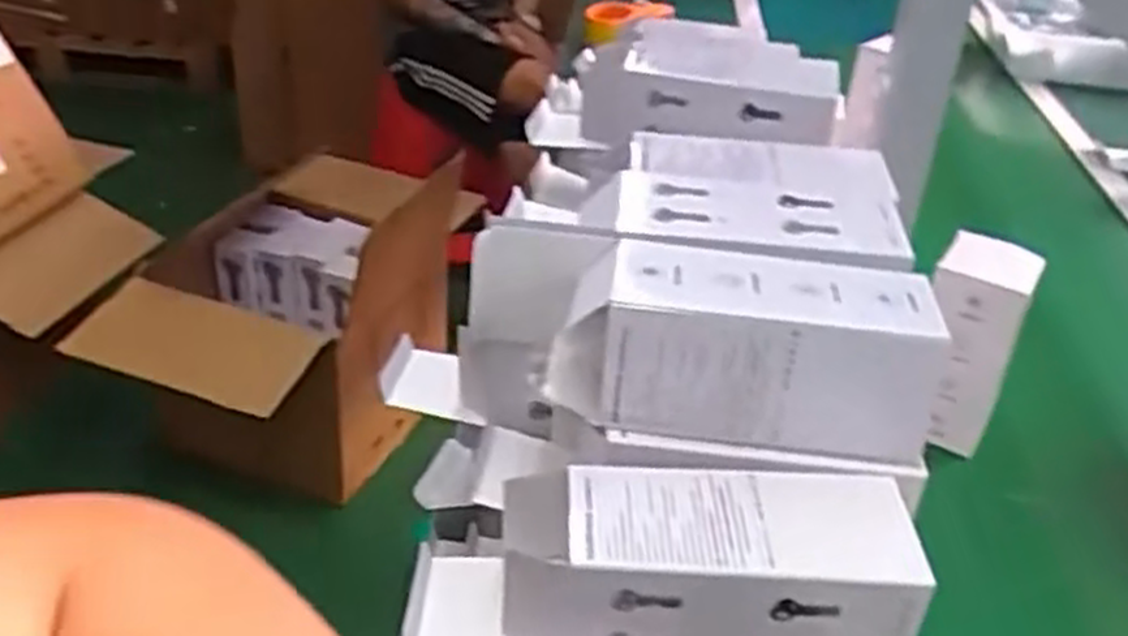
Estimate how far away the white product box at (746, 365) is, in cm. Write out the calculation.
Edges: (561, 327), (941, 373)
Actual size ~ 19.8 cm
Size in pixels = sqrt((941 - 561)**2 + (373 - 327)**2) = 383 px
Focal length ~ 1040 px
Depth = focal length * actual size / size in pixels = 1040 * 19.8 / 383 = 53.8 cm
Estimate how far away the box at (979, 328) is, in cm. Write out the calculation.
Edges: (999, 239), (927, 442)
Actual size ~ 18.1 cm
Size in pixels = sqrt((999 - 927)**2 + (442 - 239)**2) = 215 px
Depth = focal length * actual size / size in pixels = 1040 * 18.1 / 215 = 87.6 cm
